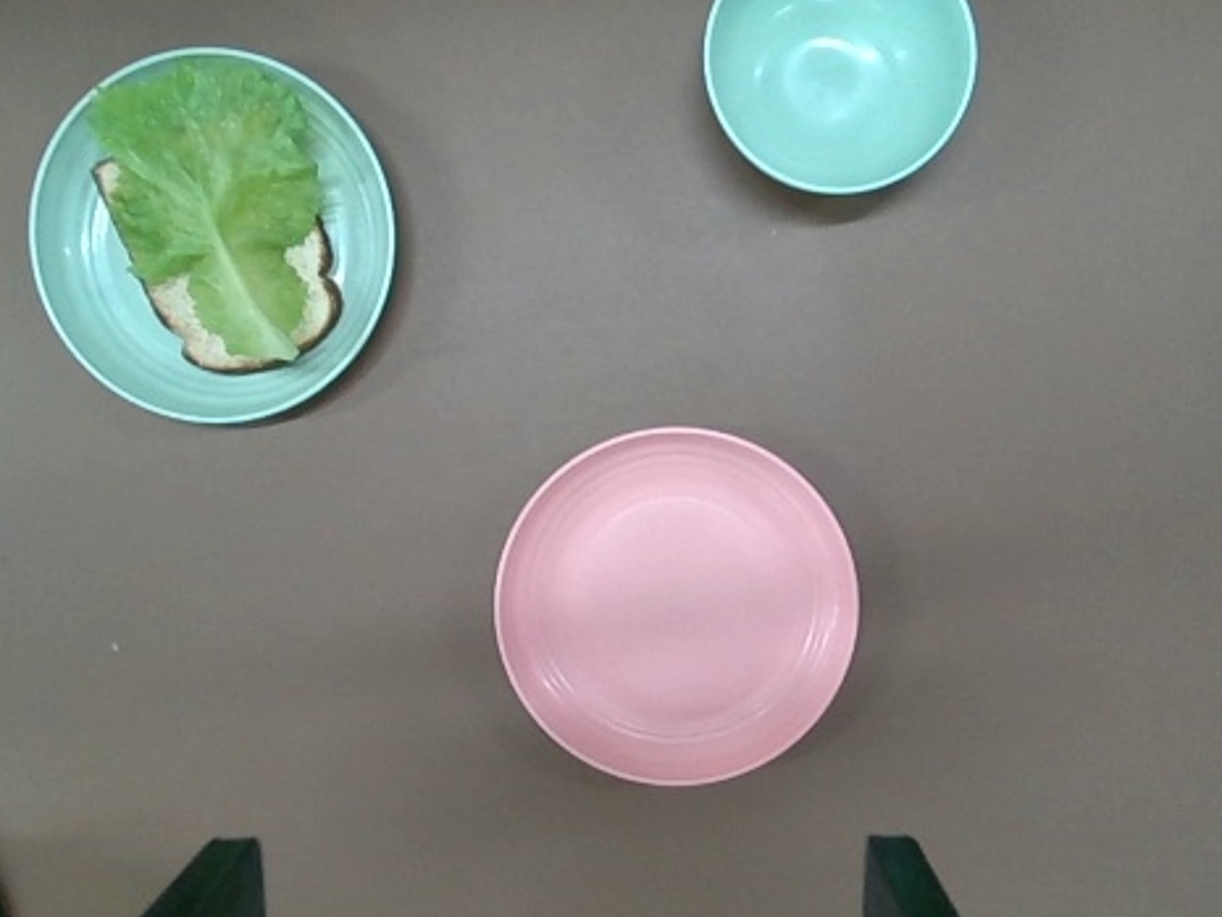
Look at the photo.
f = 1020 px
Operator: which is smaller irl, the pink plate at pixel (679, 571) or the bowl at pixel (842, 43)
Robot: the bowl
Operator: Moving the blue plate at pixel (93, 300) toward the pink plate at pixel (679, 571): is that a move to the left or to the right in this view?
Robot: right
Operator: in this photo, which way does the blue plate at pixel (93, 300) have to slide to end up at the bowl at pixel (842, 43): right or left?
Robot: right
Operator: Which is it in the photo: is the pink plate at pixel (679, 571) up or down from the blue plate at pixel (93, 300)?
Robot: down
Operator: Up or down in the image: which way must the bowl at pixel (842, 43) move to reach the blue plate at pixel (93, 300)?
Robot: down
